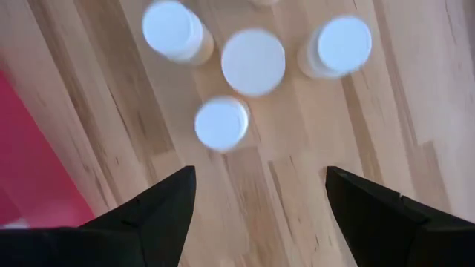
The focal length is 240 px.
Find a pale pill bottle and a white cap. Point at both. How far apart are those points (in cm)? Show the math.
Pale pill bottle: at (335, 50), depth ≈ 15.7 cm
White cap: at (253, 58), depth ≈ 16.6 cm
Gap in the image plane ≈ 5.4 cm
Depth gap = 16.6 - 15.7 = 0.9 cm
Distance = sqrt(gap in the image plane^2 + depth gap^2) = sqrt(5.4^2 + 0.9^2) = 5.5 cm
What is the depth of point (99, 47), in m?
0.237
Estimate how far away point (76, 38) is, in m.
0.237
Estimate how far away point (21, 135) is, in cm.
23.1
